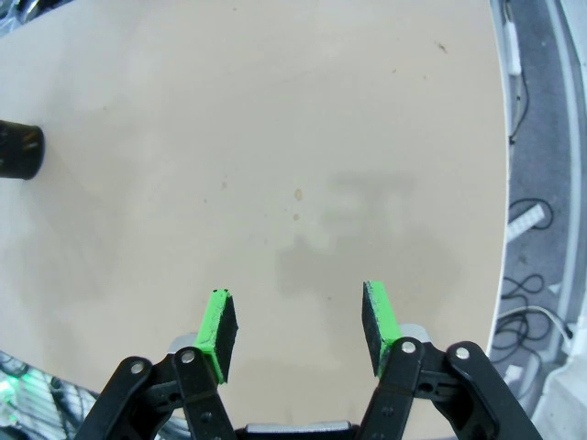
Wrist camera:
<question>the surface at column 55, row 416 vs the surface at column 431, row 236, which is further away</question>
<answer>surface at column 55, row 416</answer>
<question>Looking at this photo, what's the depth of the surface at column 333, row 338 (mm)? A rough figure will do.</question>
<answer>337</answer>
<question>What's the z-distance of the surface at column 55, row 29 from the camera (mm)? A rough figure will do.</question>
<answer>354</answer>
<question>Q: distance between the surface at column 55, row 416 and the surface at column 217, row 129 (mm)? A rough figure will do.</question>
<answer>800</answer>
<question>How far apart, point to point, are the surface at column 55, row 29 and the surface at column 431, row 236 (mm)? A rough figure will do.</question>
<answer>606</answer>
